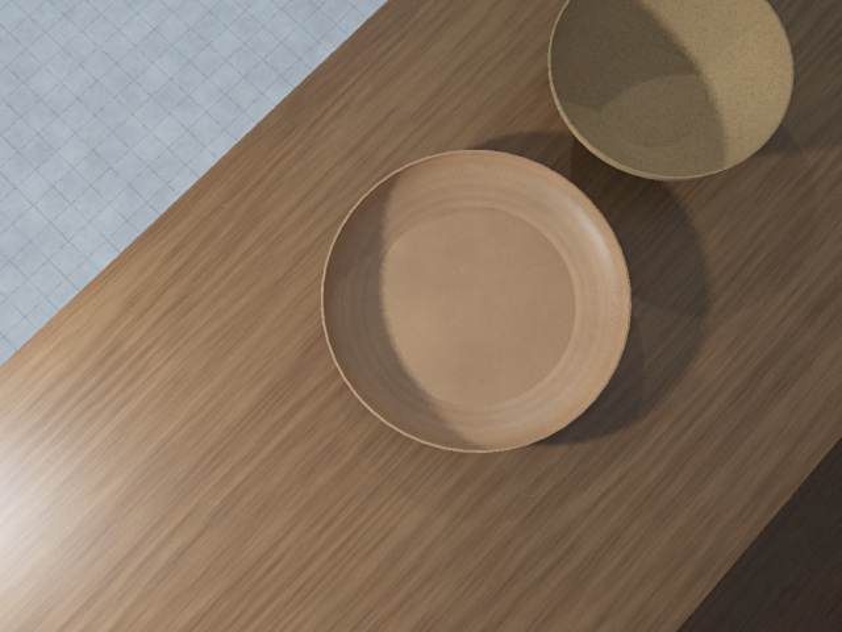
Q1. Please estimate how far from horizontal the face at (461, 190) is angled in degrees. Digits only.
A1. 24

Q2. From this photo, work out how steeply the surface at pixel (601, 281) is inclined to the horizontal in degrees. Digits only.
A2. 30

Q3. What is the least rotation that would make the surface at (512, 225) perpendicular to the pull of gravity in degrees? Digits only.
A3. 0

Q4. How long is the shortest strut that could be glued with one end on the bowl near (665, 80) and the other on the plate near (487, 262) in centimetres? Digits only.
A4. 2.8

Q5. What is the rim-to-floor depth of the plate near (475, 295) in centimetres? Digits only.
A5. 2.9

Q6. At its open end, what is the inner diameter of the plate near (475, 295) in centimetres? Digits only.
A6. 23.7

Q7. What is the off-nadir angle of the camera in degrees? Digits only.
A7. 11

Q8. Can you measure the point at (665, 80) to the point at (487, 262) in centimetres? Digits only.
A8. 22.1

